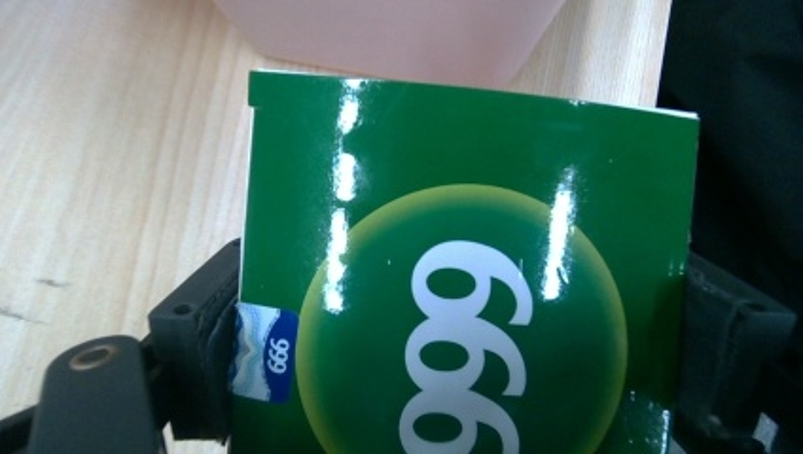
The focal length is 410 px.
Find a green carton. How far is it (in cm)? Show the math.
Position in the image: (470, 214)
Edge pixels: (244, 261), (680, 287)
Size in pixels = √((680 - 244)² + (287 - 261)²) = 437 px
Physical size ≈ 7.8 cm
Depth = focal length × physical size / size in pixels = 410 × 7.8 / 437 = 7.3 cm
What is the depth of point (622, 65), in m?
0.226
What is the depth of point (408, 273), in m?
0.072
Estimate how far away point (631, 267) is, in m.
0.072
